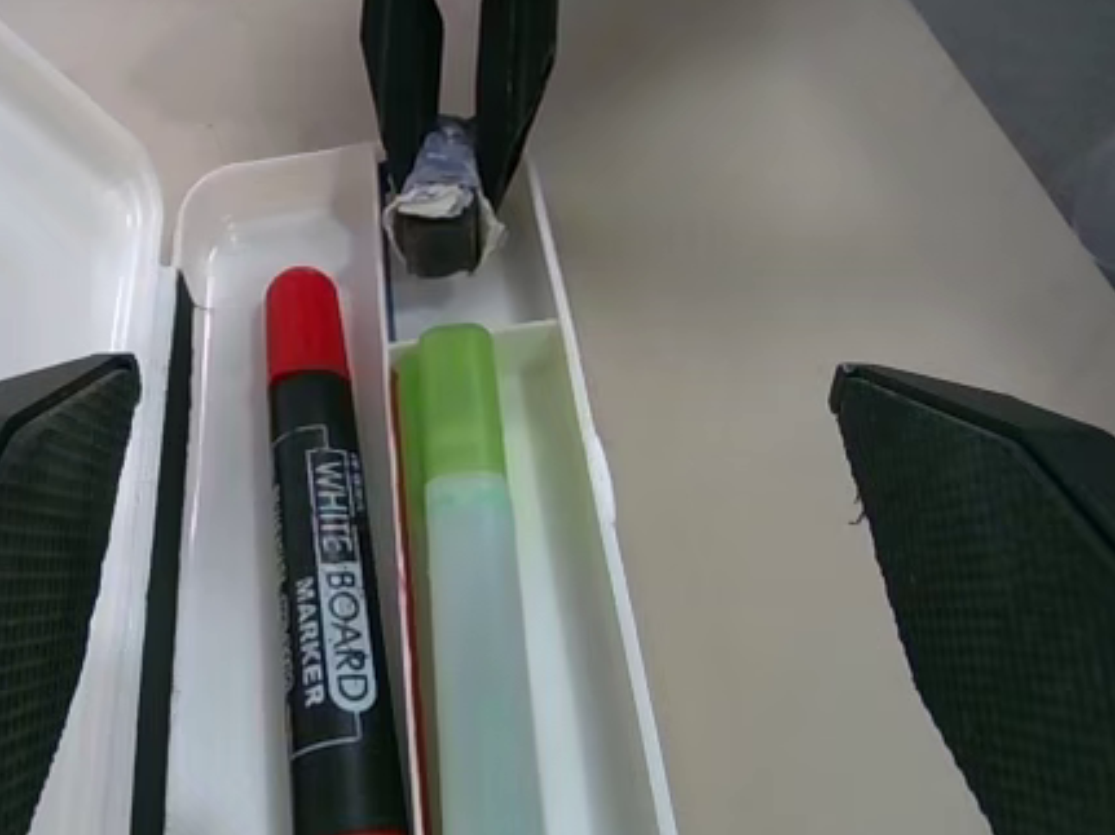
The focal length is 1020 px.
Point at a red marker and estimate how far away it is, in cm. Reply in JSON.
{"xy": [345, 743], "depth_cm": 15.7}
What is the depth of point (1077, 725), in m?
0.07
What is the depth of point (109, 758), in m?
0.16
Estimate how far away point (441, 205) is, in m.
0.20
